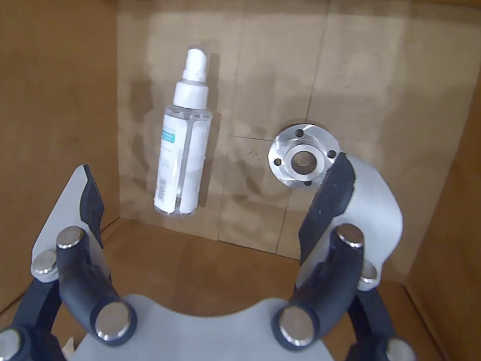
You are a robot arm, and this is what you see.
is the white spray bottle thinner than 6 centimeters across
Yes or no?
yes

In the real world, how long is the white spray bottle, in cm? Use a full sentence.
End to end, the white spray bottle spans about 13.1 centimeters.

Next, the distance between the round metal flange @ (303, 152) and the white spray bottle @ (186, 121). Measure in cm. Use a full sentence.
The direct distance between the round metal flange @ (303, 152) and the white spray bottle @ (186, 121) works out to 9.7 centimeters.

